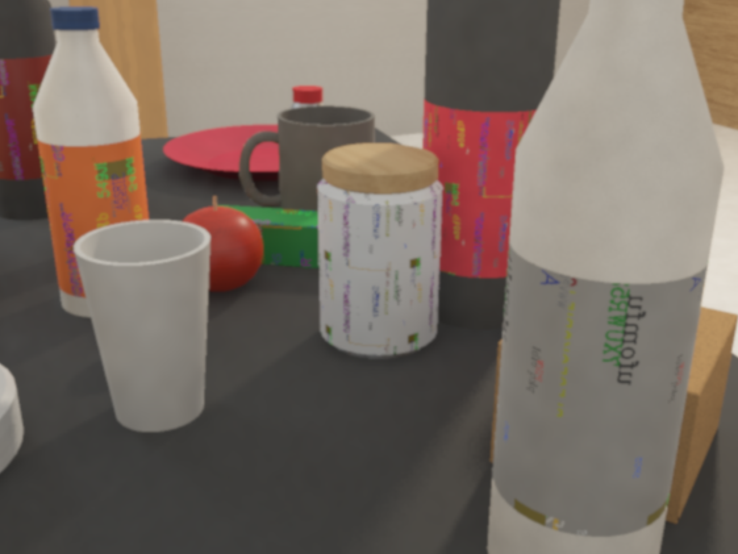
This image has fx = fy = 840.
Query: depth of the bottle located at x=86, y=145
[centimeters] Tell me briefly.
Result: Roughly 57.0 cm.
Query: Estimate the distance from the camera to the jar located at x=379, y=249. [centimeters] Answer in a sentence.
Result: It's 52.3 cm away.
Query: Find the depth of the cup located at x=149, y=317. [centimeters] Tell me briefly.
Result: Estimated at 44.4 cm.
